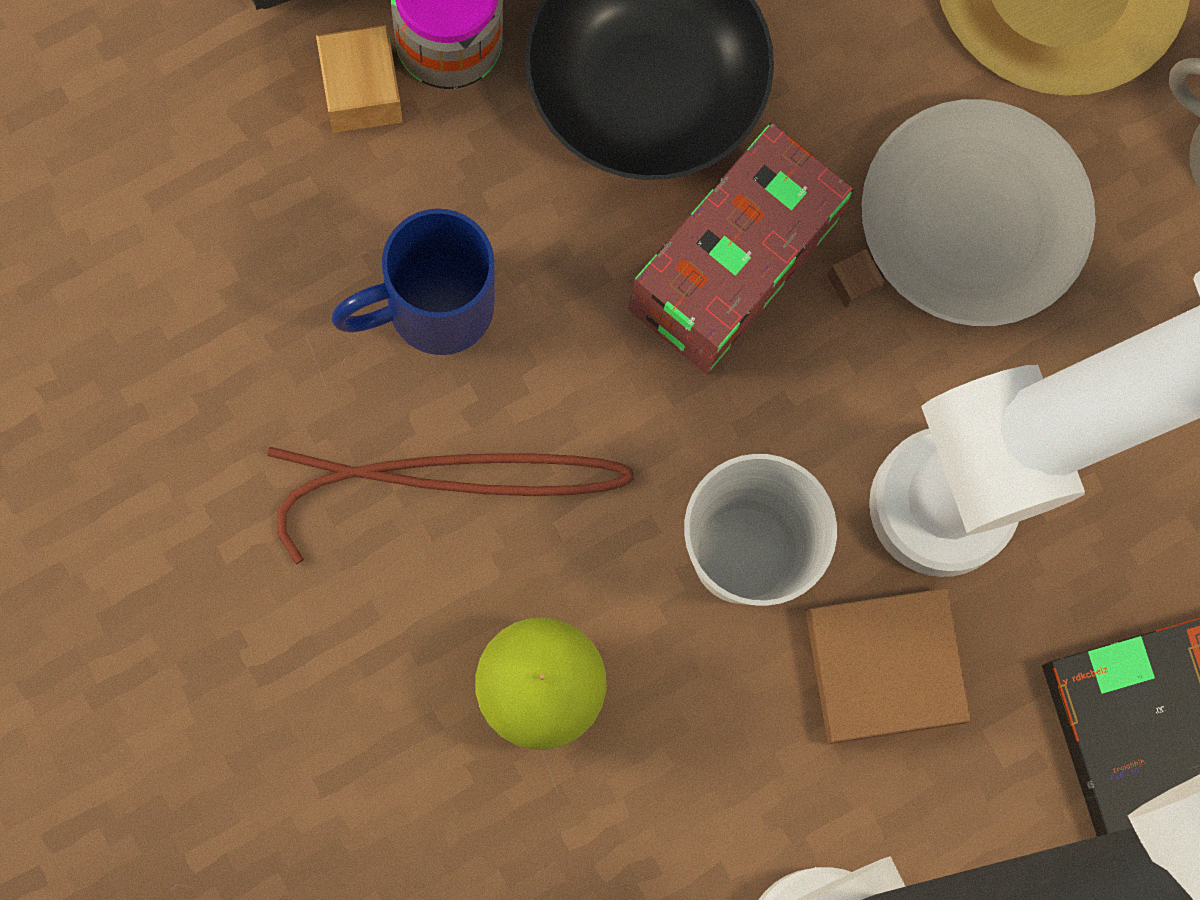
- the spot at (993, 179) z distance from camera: 1.56 m
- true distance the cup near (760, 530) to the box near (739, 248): 0.18 m
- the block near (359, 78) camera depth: 1.51 m
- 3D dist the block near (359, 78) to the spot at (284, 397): 0.20 m
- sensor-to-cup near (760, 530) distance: 1.51 m
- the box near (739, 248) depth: 1.47 m
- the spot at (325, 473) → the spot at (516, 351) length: 0.14 m
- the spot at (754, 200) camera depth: 1.47 m
